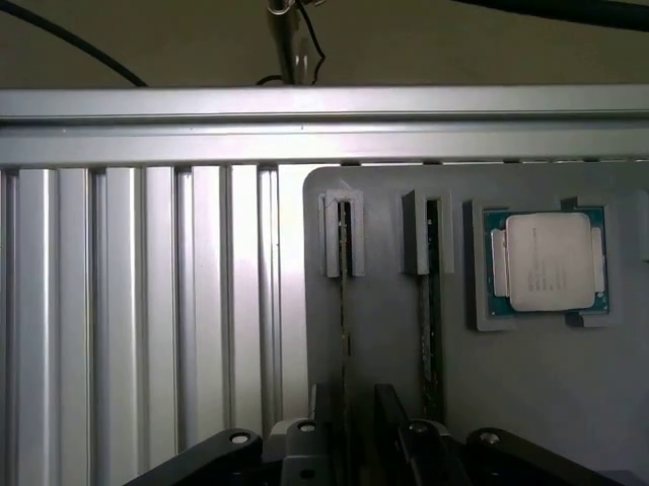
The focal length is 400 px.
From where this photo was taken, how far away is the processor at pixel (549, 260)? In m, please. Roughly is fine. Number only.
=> 0.17
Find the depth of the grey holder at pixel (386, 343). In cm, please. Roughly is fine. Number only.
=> 18
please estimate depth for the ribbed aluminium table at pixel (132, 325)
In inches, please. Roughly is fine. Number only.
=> 7
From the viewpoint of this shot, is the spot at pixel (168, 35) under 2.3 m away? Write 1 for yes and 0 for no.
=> 1
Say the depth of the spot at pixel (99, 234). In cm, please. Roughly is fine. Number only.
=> 19
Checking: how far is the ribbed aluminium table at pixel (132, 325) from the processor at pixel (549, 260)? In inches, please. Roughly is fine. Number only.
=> 7
